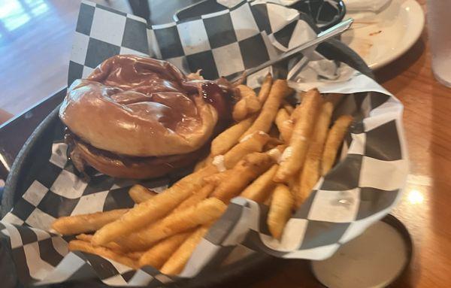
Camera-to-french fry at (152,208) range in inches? Approximately 16.6 inches.
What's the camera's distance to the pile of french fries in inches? Its depth is about 16.7 inches.
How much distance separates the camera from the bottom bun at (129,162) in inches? I'd say 19.2 inches.
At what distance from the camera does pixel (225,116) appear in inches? Close to 19.8 inches.
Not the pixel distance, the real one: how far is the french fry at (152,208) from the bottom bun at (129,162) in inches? Just about 2.9 inches.
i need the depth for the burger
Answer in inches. Around 18.8 inches.
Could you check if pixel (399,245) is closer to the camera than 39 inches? Yes
